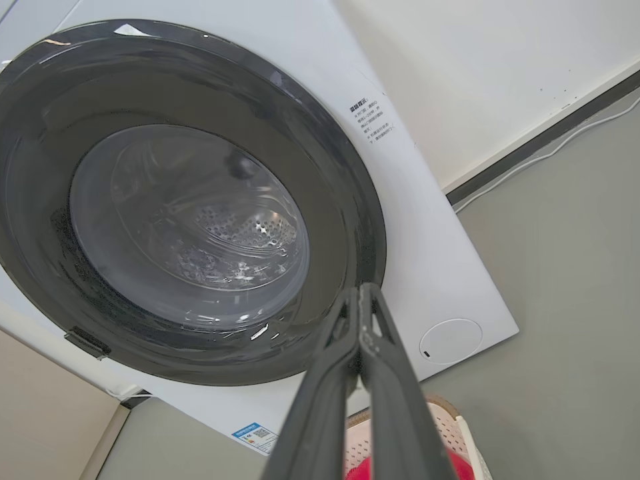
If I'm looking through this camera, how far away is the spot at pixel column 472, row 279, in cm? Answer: Estimated at 47.3cm.
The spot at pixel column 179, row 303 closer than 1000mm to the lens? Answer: Yes.
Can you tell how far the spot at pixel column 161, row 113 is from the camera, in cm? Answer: About 33.3cm.
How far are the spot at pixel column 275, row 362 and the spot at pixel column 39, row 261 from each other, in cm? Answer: That's roughly 33.4cm.
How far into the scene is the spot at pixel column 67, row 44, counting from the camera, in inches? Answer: That's 11.6in.
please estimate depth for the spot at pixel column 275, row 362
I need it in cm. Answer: Somewhere near 51.0cm.
